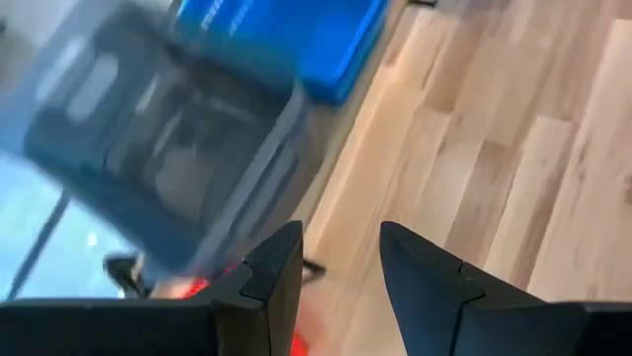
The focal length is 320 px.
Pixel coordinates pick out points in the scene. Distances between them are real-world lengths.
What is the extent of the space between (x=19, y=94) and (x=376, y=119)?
13.75 inches

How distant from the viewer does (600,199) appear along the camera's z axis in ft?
1.102

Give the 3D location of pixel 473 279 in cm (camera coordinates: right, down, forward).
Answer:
(3.2, 2.1, 6.6)

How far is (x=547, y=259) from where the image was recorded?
332mm

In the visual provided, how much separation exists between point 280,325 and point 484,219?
0.348 metres

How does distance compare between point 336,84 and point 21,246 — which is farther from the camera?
point 21,246

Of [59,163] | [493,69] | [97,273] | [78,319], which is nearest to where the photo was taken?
[78,319]

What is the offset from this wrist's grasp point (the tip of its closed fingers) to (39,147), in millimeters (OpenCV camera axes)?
(-222, -44, 130)

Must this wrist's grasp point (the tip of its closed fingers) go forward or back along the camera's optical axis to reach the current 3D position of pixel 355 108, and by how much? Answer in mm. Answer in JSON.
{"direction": "forward", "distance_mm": 161}

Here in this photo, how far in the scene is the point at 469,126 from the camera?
388 millimetres

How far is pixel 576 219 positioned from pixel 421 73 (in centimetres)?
24.4

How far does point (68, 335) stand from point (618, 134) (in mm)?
482

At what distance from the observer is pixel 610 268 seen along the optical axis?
318 mm

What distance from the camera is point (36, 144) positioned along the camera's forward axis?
23.9 centimetres

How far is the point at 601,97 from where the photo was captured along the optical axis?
1.192 feet

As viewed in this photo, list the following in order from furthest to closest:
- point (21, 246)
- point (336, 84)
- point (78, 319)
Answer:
point (21, 246) > point (336, 84) > point (78, 319)

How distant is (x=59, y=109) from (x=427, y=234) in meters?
0.370

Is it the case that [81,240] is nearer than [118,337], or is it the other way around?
[118,337]

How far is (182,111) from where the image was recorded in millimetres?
311

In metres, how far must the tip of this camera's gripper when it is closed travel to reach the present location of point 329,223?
0.287

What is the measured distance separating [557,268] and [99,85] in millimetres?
471

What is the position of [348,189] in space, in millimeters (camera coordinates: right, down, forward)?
(37, 11, 401)

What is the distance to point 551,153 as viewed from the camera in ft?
1.178

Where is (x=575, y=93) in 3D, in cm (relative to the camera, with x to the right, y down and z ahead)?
(30.1, -10.2, 37.1)

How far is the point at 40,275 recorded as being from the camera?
0.477 metres

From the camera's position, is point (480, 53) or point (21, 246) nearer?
point (480, 53)

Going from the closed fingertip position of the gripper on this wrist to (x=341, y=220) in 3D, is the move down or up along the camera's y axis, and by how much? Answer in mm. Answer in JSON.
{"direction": "down", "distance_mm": 29}
